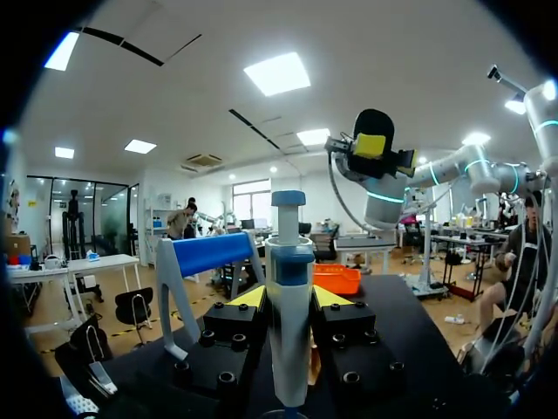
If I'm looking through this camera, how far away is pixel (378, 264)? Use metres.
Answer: 3.62 m
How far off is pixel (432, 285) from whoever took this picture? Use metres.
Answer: 1.79 m
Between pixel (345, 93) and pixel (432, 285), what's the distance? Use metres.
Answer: 2.81 m
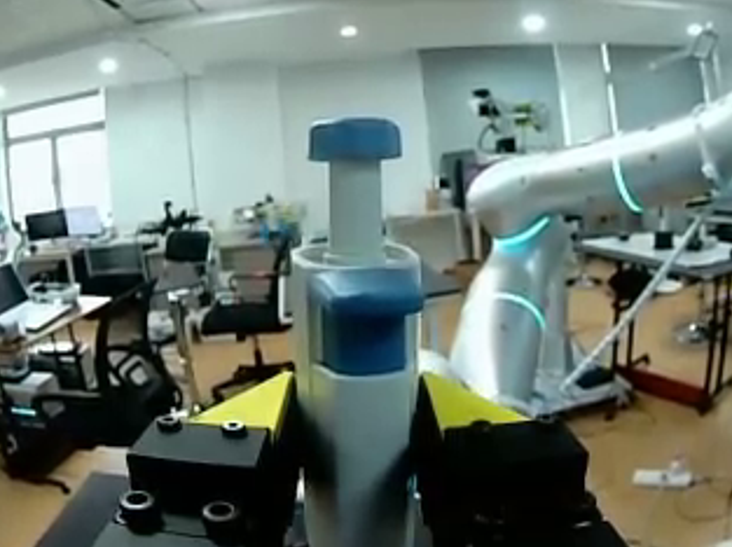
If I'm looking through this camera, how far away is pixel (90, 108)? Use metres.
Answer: 4.92 m
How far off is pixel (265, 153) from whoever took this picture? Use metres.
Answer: 5.03 m
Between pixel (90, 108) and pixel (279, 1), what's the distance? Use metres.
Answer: 2.98 m
